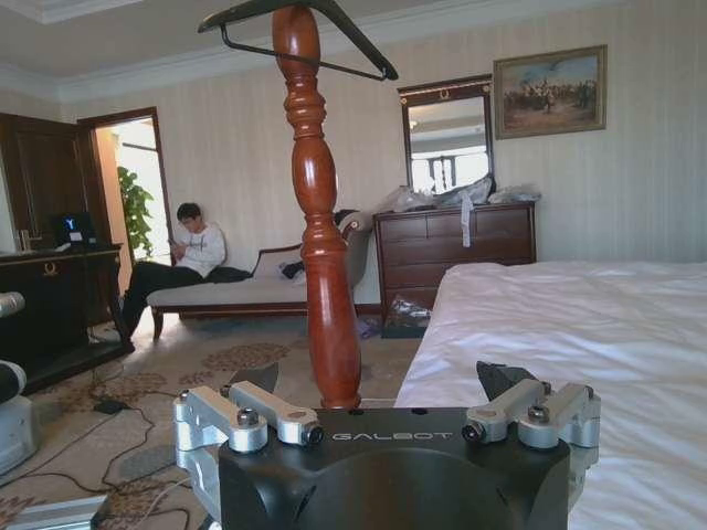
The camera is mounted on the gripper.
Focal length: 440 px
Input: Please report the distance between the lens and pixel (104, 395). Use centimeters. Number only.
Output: 243.8
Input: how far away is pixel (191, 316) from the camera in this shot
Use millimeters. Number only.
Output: 4218
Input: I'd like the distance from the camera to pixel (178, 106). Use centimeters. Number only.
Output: 417.5
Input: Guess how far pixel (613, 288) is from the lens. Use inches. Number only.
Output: 47.1
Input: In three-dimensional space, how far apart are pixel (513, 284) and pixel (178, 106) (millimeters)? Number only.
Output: 3923
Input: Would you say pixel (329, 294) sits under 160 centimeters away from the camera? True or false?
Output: true
